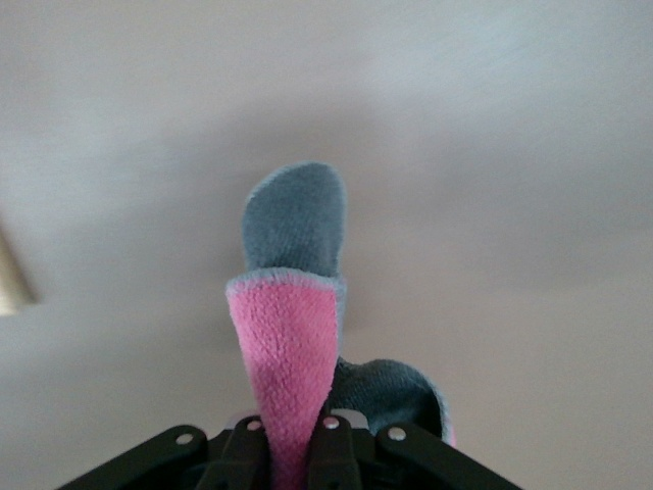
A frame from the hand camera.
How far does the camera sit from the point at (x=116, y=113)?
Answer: Close to 289 mm.
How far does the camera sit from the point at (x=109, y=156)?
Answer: Close to 301 mm.
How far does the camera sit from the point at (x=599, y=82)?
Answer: Close to 249 mm.
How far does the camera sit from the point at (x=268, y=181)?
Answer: Close to 154 mm.
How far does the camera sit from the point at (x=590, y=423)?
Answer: Close to 338 mm.
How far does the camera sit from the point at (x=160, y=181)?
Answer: Close to 303 mm.
